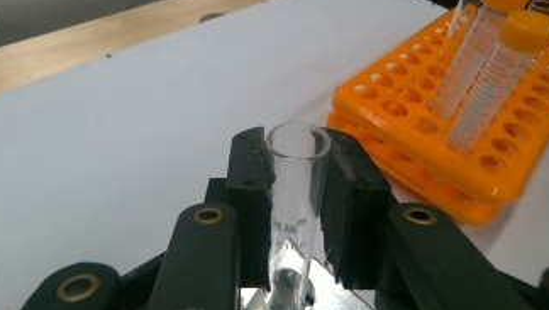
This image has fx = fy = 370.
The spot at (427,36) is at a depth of 13.0 in.
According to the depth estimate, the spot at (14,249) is 7.7 in from the camera.
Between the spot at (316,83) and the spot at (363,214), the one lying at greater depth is the spot at (316,83).
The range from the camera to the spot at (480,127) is 8.4 in.
